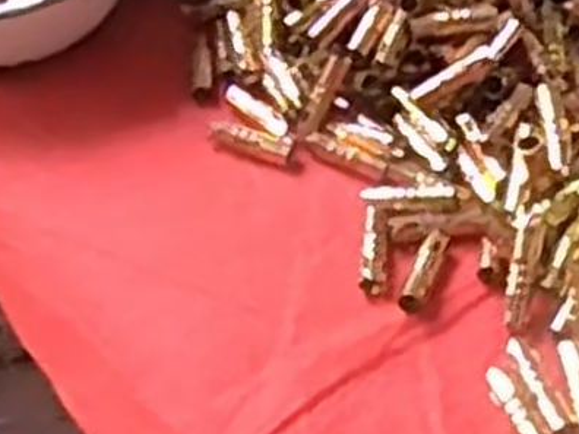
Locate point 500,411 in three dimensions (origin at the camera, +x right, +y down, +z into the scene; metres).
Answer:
(0.078, 0.071, 0.434)

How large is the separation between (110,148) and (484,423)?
21.3cm

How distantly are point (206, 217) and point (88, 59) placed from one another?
130 mm

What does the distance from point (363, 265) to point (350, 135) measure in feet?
0.248

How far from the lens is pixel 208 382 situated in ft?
1.475

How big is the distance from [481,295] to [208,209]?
0.400 ft

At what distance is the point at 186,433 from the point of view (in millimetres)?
441

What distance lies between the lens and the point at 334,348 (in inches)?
17.84

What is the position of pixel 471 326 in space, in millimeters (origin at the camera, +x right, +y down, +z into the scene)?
(72, 43, 463)

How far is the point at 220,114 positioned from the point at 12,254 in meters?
0.112

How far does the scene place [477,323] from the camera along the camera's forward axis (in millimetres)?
463

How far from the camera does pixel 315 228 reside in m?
0.497

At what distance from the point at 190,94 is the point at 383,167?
10.4cm

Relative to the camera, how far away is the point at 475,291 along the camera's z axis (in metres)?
0.472

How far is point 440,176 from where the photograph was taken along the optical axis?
1.661 feet

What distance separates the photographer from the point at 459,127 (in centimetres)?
51.2

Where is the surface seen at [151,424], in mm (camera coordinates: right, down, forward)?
(-51, 76, 447)

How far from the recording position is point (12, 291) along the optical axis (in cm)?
49.5
